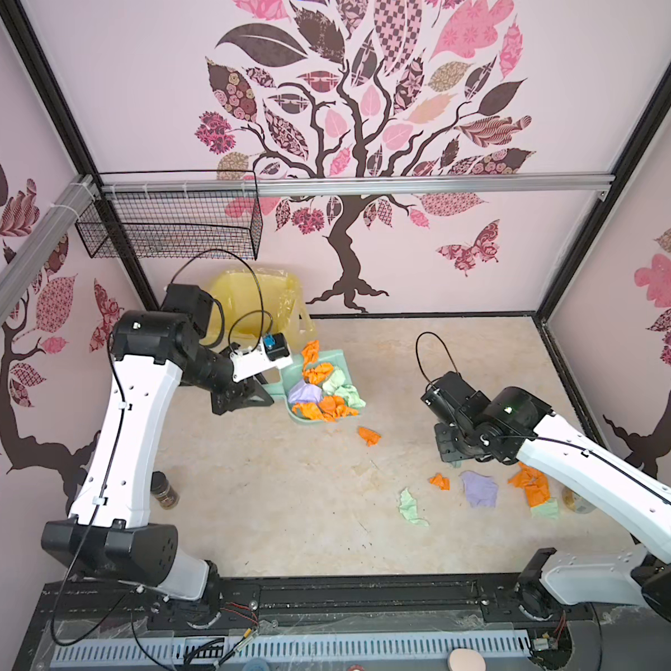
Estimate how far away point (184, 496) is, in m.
0.89
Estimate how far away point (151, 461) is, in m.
0.42
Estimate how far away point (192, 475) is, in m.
0.92
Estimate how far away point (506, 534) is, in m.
0.84
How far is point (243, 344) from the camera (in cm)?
82.8
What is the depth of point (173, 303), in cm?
54.8
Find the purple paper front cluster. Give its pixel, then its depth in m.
(481, 491), 0.892 m
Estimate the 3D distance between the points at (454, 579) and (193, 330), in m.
0.69
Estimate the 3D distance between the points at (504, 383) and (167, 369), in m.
0.90
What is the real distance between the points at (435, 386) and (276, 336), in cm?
24.4
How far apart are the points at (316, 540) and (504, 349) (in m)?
0.73
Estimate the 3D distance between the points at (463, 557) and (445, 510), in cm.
9.6
